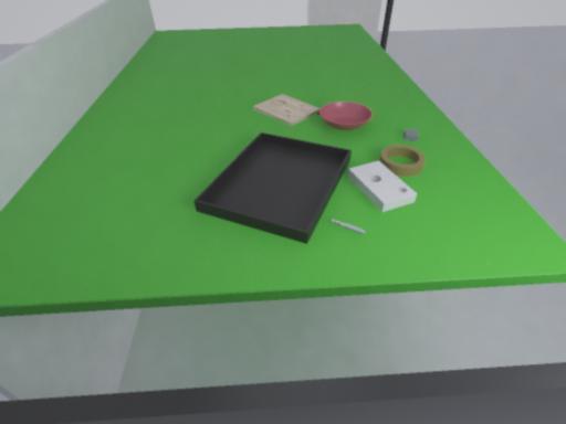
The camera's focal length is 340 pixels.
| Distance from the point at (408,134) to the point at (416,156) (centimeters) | 10.5 centimetres |
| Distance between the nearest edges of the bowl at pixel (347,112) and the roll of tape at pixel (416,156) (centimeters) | 11.4 centimetres |
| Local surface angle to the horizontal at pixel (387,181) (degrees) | 1 deg |
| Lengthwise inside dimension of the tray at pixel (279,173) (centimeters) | 30.1 centimetres |
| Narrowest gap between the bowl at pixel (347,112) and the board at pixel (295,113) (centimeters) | 4.1 centimetres |
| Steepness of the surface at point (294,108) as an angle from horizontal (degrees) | 1 deg |
